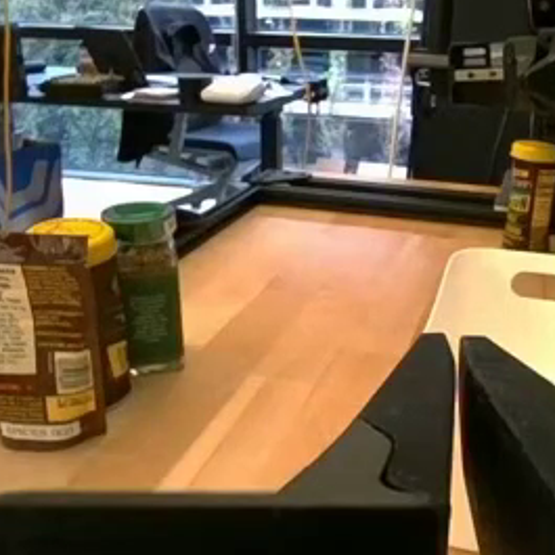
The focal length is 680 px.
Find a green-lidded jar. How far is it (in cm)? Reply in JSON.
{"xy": [143, 223], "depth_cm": 41.1}
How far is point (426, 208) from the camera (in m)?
0.771
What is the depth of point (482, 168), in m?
1.223
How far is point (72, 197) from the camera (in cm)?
350.1
